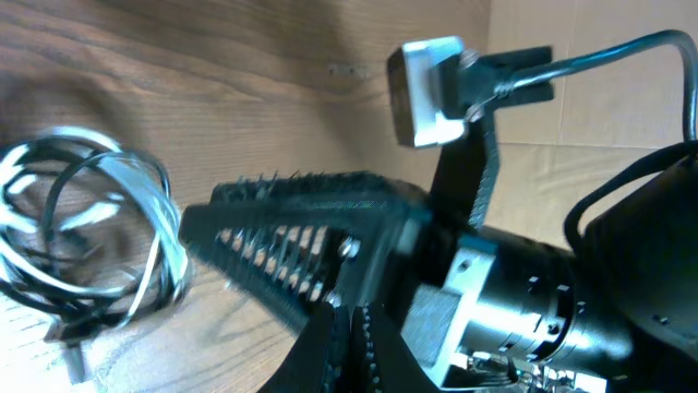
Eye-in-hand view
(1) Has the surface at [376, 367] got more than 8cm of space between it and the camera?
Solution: No.
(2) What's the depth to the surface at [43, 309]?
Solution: 23.5cm.
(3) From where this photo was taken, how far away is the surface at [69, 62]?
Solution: 22.8cm.
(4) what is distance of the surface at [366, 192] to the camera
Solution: 11.9cm.
